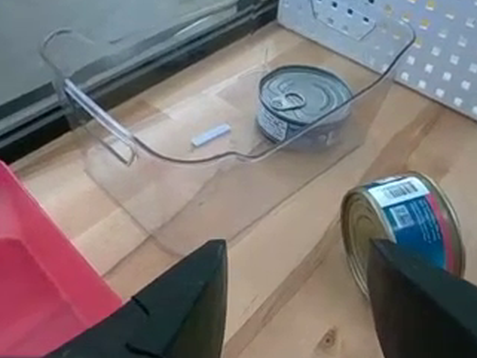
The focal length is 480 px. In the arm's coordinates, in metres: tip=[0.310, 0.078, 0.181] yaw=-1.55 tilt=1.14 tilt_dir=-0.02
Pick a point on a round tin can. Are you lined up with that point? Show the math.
Round tin can: at (396, 210)
Going straight down, the gripper lands: below the image
Gap right in the image ≈ 0.083 m
Gap up in the image ≈ 0.120 m
Image right, in the arm's axes = (cos(yaw), sin(yaw)) = (cos(-1.55), sin(-1.55)) = (0.021, -1.000)
Image up, in the arm's axes = (-sin(yaw), cos(yaw)) = (1.000, 0.021)
Move = gap right × image right + gap up × image up = 0.083 × (0.021, -1.000) + 0.120 × (1.000, 0.021) = (0.122, -0.080) m
New position = tip + move = (0.310, 0.078) + (0.122, -0.080) = (0.432, -0.002) m
Distance to move = √(0.122² + (-0.080)²) = 0.146 m
Lined up (within 0.02 m)? 0.146 ≥ 0.02, so no
